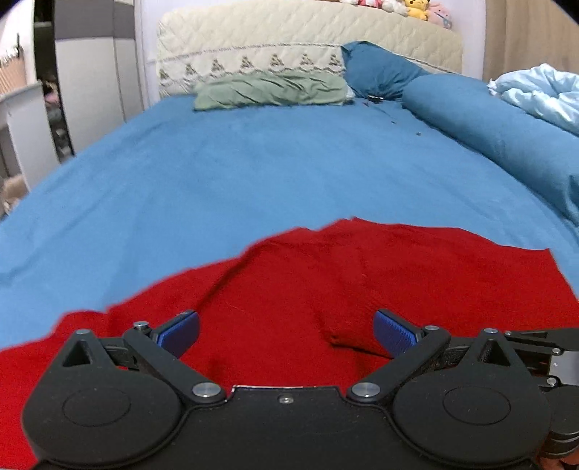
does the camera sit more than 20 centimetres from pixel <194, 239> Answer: yes
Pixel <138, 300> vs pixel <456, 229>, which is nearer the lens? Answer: pixel <138, 300>
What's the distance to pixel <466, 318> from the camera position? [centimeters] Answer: around 19.2 centimetres
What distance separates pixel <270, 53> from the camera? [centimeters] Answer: around 117.1 centimetres
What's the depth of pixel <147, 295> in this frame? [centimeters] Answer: around 21.8 centimetres
